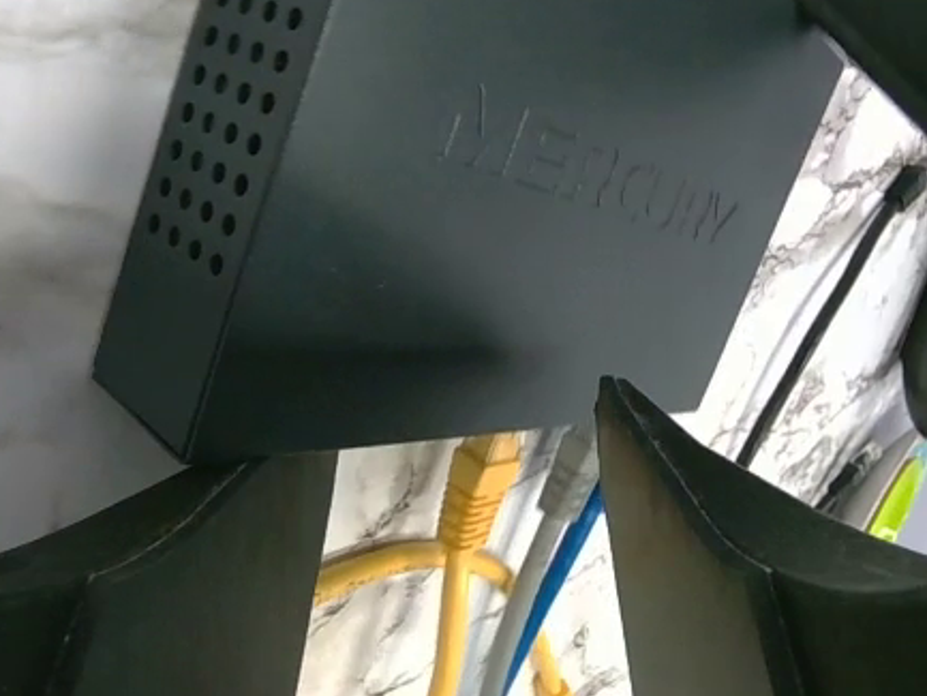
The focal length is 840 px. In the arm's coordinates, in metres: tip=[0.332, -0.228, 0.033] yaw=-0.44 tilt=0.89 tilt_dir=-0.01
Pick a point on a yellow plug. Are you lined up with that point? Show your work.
Yellow plug: at (482, 470)
Where the gripper would land, going straight down: (455, 392)
Gap right in the picture ≈ 0.014 m
Gap up in the picture ≈ -0.033 m
Picture right, in the arm's axes = (cos(yaw), sin(yaw)) = (cos(-0.44), sin(-0.44)) = (0.905, -0.426)
Picture up, in the arm's axes = (-sin(yaw), cos(yaw)) = (0.426, 0.905)
Move = gap right * picture right + gap up * picture up = 0.014 * (0.905, -0.426) + (-0.033) * (0.426, 0.905) = (-0.001, -0.036) m
Goal = tip + move = (0.332, -0.228) + (-0.001, -0.036) = (0.331, -0.264) m
Length of the move = sqrt((-0.001)^2 + (-0.036)^2) = 0.036 m
Lined up (within 0.02 m)? 0.036 >= 0.02, so no
